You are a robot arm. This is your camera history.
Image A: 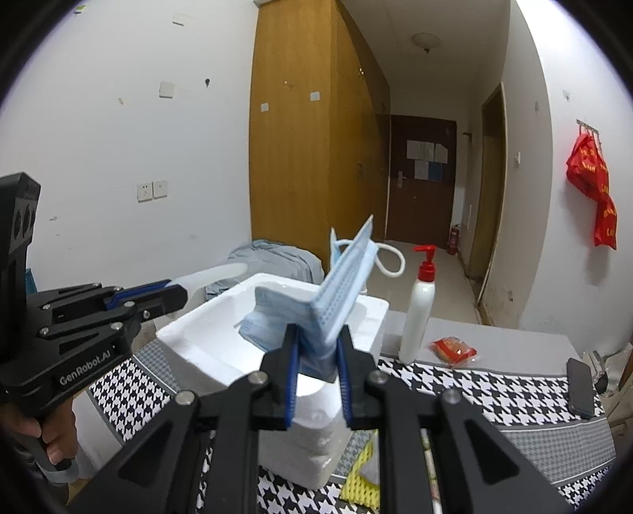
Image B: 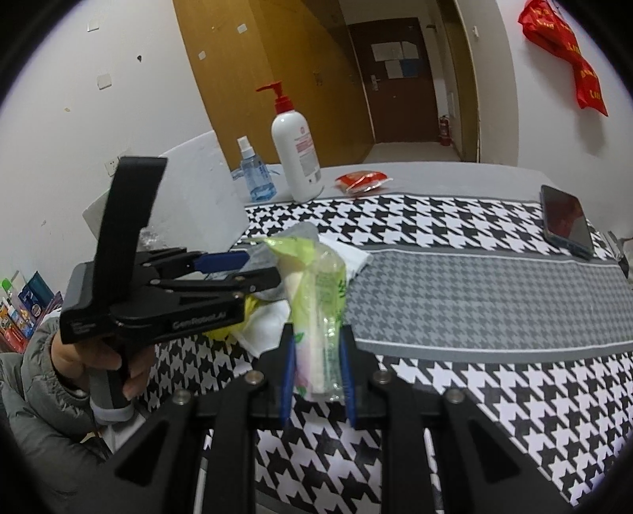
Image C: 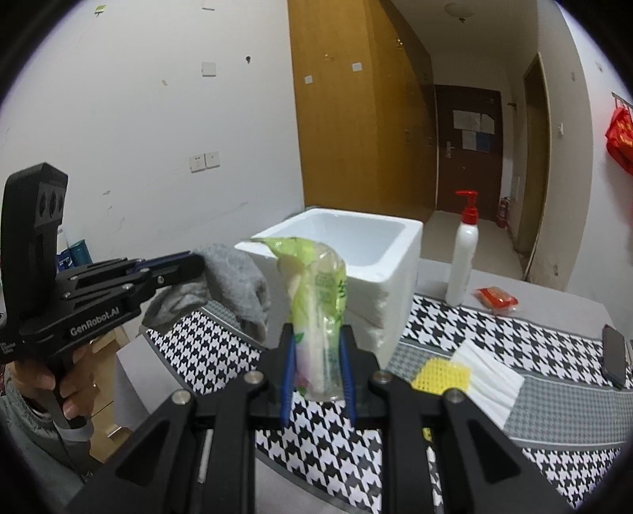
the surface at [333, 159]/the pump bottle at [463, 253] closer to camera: the pump bottle at [463, 253]
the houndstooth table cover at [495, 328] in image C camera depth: 31 centimeters
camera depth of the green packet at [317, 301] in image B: 11 centimeters
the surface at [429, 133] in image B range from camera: 292 centimeters
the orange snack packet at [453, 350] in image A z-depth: 36 centimeters
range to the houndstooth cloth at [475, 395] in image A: 28 centimeters
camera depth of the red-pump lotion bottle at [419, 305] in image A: 33 centimeters
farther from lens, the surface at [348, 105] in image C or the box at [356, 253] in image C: the surface at [348, 105] in image C
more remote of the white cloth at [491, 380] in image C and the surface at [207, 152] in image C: the surface at [207, 152] in image C
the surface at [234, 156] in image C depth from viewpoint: 117 centimeters
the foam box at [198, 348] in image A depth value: 18 centimeters
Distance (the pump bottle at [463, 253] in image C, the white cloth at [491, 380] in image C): 20 centimeters
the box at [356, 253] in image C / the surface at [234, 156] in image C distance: 112 centimeters
